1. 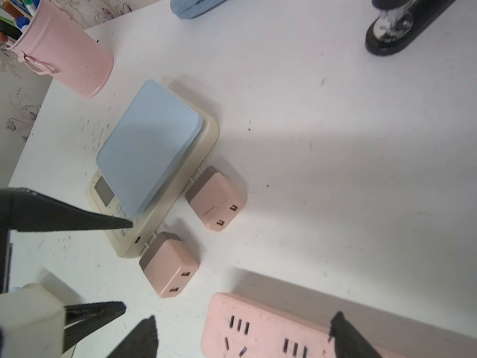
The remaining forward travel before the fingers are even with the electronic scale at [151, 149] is 19.8 centimetres.
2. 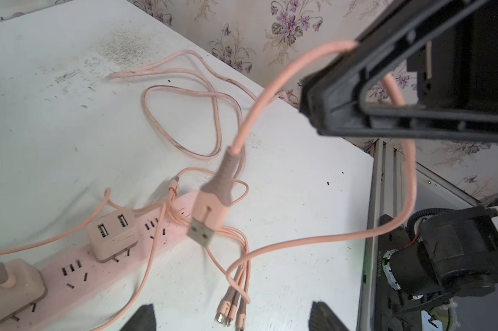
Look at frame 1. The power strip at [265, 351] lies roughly 8.5 centimetres from the fingertips.
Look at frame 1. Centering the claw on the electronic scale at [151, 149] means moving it 10.1 centimetres left and 1.1 centimetres up.
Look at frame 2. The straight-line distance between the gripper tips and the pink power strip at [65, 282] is 21.4 centimetres.
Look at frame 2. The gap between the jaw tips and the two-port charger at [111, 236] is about 17.1 centimetres.
